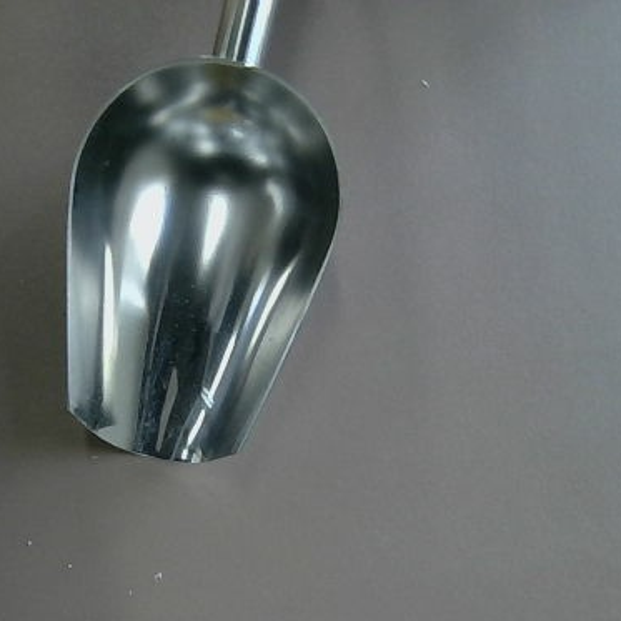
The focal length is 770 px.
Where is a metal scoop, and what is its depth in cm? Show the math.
Position in the image: (202, 217)
Edges: (203, 59), (203, 460)
Apparent size = 460 - 59 = 401 px
Actual size ≈ 14.4 cm
Depth = focal length · actual size / apparent size = 770 · 14.4 / 401 = 27.7 cm
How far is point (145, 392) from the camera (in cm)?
29.3
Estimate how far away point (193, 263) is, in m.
0.289
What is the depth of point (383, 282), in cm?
31.4
